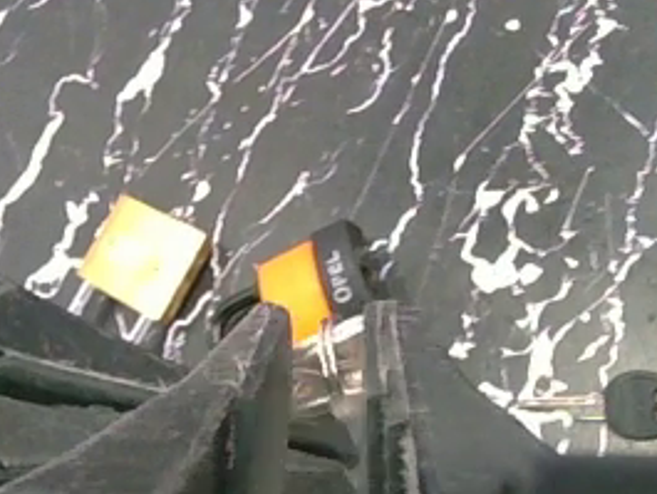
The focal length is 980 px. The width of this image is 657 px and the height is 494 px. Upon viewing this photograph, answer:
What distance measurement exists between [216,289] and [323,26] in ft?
0.40

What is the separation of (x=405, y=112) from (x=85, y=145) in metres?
0.15

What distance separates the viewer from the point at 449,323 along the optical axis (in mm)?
360

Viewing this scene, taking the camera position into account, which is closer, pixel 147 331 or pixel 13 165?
pixel 147 331

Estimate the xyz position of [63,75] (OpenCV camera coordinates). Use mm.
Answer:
(-126, -82, 467)

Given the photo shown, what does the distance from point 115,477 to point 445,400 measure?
0.04m

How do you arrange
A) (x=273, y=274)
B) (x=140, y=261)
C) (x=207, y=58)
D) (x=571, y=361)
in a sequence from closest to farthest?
(x=571, y=361) < (x=273, y=274) < (x=140, y=261) < (x=207, y=58)

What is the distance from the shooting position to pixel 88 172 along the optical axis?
0.44 m

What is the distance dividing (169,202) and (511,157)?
14.8cm

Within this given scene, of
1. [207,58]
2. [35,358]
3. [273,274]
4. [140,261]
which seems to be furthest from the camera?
[207,58]

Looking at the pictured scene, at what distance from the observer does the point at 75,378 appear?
0.19 metres

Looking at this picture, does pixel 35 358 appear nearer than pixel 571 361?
Yes

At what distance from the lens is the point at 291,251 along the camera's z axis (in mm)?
372

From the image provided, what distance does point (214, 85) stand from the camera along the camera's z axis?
433 millimetres

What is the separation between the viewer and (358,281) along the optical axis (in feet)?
1.15

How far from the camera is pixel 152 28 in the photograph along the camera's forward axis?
456 mm

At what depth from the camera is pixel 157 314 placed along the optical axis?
0.39 metres

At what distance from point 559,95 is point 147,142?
182 mm

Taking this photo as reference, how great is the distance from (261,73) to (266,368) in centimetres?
31.1

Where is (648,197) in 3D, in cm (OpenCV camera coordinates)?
(11.6, -1.8, 34.6)

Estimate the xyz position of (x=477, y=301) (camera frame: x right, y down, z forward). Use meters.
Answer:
(0.055, 0.020, 0.359)

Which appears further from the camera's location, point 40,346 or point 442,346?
point 442,346

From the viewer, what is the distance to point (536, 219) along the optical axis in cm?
35.9
